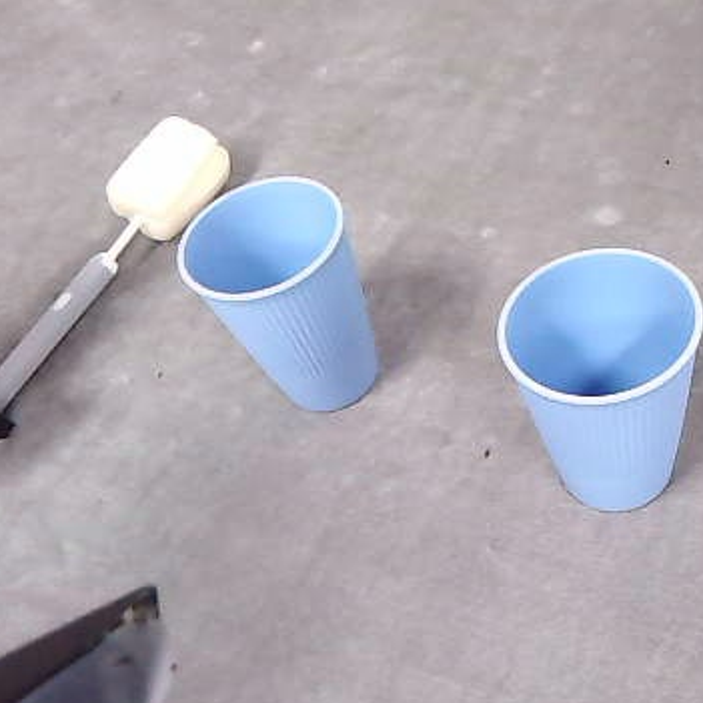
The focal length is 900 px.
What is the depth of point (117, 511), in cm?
49.2
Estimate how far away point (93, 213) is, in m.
0.641
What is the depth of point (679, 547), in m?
0.419
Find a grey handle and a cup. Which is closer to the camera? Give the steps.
Grey handle: at (91, 281), depth ≈ 58.2 cm
Cup: at (601, 331), depth ≈ 41.7 cm
Compare the depths: 41.7 < 58.2
Closer to the camera: cup
